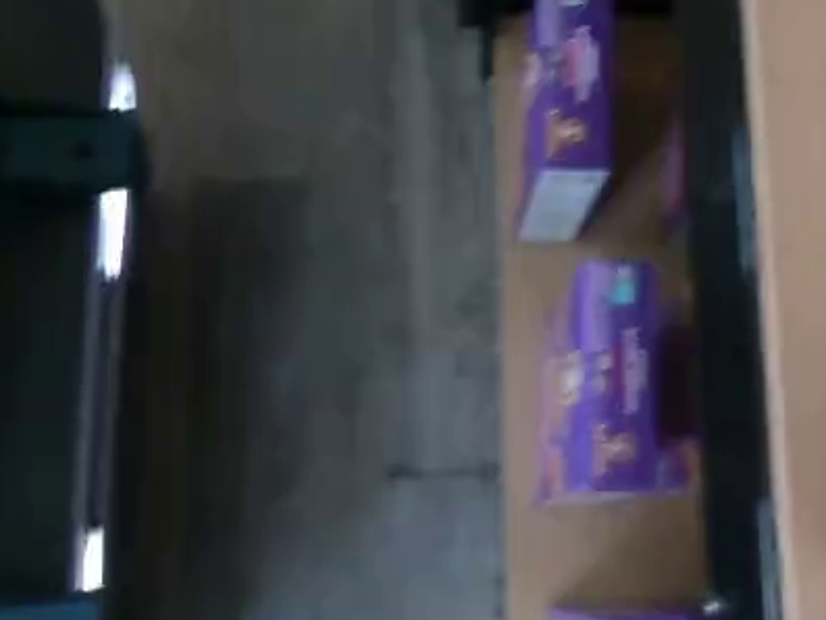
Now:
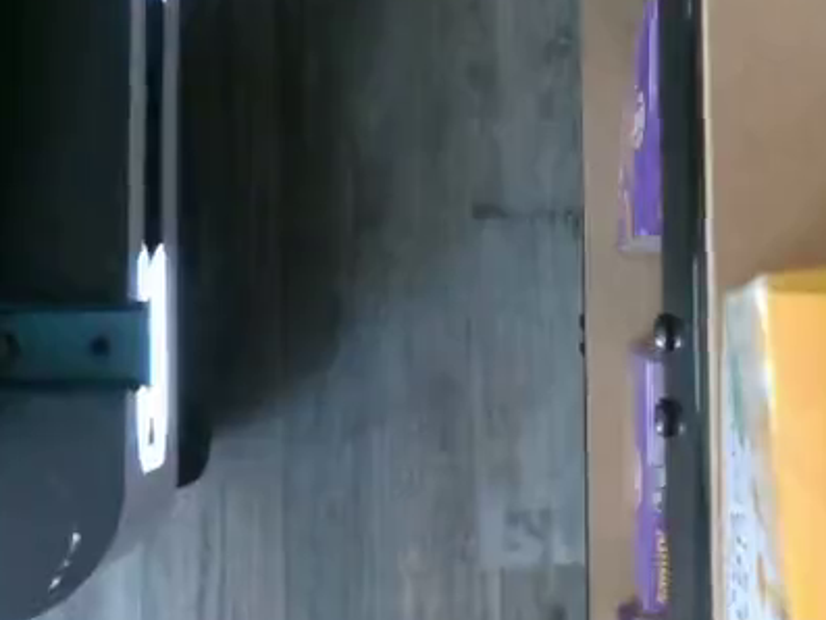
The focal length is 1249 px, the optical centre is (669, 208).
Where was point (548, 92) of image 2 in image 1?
[462, 350]
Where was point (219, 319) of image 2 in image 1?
[118, 598]
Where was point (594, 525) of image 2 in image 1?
out of view
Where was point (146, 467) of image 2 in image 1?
out of view
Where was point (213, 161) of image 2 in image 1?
[118, 430]
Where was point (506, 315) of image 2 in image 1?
[420, 579]
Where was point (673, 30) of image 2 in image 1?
[718, 321]
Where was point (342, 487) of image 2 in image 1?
out of view
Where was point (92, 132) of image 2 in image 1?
[45, 410]
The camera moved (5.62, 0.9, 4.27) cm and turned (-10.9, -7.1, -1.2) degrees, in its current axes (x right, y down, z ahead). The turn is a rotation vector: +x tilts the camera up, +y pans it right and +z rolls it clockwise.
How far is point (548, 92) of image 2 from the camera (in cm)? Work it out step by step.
Match in image 1: (462, 350)
Lens distortion: small
With the camera's turn undone = (462, 350) rotated by (10.9, 7.1, 1.2) degrees = (619, 108)
Disparity in x = 619 - 548 = 71 px
Pixels from centre = 619 - 669 = -50 px
Depth = (focal length × move right - pixels from centre × move ahead) / disparity = (1249 × 5.62 - (-50) × 4.27) / 71 = (7019.38 - (-213.5)) / 71 = 7232.88 / 71 = 101.9 cm
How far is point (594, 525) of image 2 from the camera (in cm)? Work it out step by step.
Match in image 1: out of view, so can't triangulate
Depth by eye ≈ 90.8 cm
